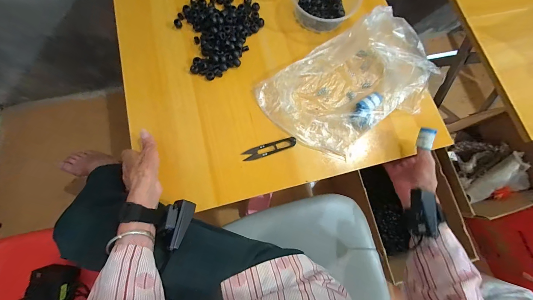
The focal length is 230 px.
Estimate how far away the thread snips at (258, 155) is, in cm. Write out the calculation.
Edge pixels: (242, 160), (296, 141)
Real size ≈ 10.6 cm
Apparent size = sqrt((296 - 242)^2 + (160 - 141)^2) = 57 px
Depth = focal length * real size / apparent size = 230 * 10.6 / 57 = 42.8 cm
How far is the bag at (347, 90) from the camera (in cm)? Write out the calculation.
Edge pixels: (276, 125), (417, 34)
Real size ≈ 31.5 cm
Apparent size = sqrt((417 - 276)^2 + (125 - 34)^2) = 168 px
Depth = focal length * real size / apparent size = 230 * 31.5 / 168 = 43.1 cm
